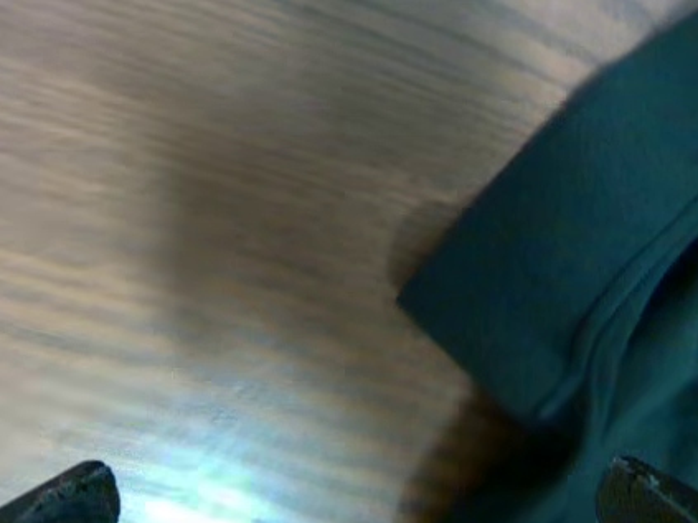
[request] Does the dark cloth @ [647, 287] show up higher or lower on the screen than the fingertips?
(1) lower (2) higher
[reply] (2)
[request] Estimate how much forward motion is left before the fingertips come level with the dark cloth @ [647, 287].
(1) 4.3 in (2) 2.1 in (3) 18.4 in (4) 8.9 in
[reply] (1)
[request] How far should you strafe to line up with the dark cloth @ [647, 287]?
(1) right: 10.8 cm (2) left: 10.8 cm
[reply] (1)
